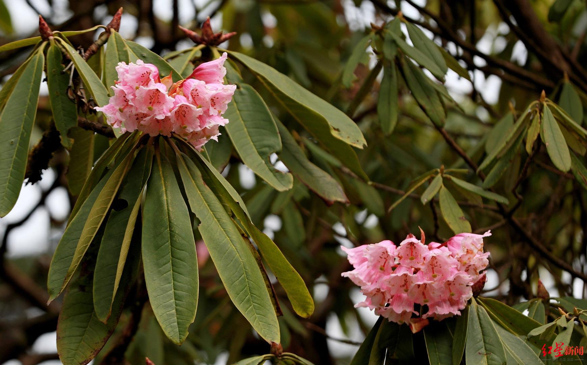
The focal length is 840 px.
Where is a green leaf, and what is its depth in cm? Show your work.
Position in the image: (168, 252)
Endpoints: (159, 139), (177, 344)
Size in the image = √((177 - 159)² + (344 - 139)²) = 206 px
Actual size ≈ 16.0 cm
Depth = focal length × actual size / size in the image = 840 × 16.0 / 206 = 65.2 cm
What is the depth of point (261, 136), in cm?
79.2
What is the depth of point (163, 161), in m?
0.700
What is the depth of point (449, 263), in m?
0.710
